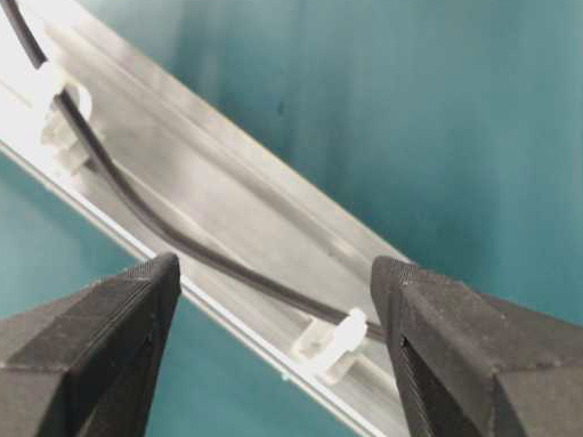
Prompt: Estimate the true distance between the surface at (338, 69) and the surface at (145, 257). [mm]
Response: About 121 millimeters, straight-line.

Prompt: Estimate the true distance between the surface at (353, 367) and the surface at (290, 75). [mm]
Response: About 132 millimeters, straight-line.

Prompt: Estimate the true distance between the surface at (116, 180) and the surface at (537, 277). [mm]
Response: About 177 millimeters, straight-line.

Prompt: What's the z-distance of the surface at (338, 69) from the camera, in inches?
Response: Roughly 12.9 inches from the viewpoint.

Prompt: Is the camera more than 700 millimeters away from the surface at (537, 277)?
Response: No.

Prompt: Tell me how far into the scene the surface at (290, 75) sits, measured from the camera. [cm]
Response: 32.3 centimeters or so.

